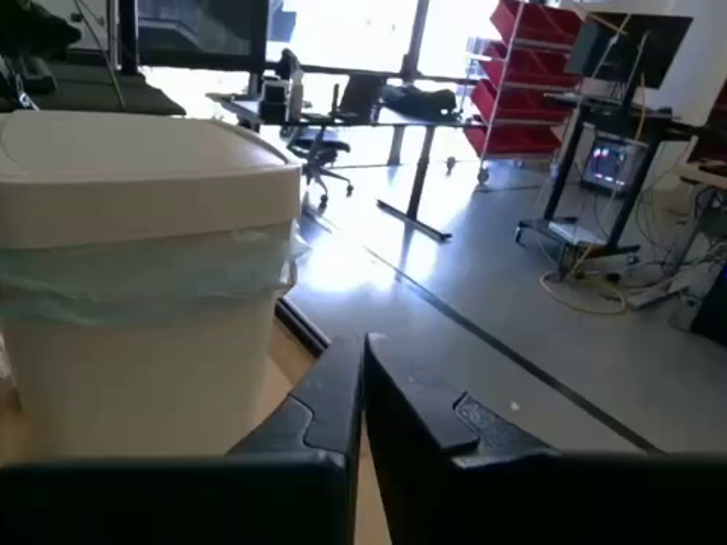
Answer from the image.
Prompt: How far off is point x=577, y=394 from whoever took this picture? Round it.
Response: 2.1m

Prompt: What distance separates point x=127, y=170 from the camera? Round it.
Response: 0.3m

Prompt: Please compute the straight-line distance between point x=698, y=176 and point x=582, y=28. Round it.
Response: 1.1m

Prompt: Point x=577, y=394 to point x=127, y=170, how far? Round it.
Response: 2.2m

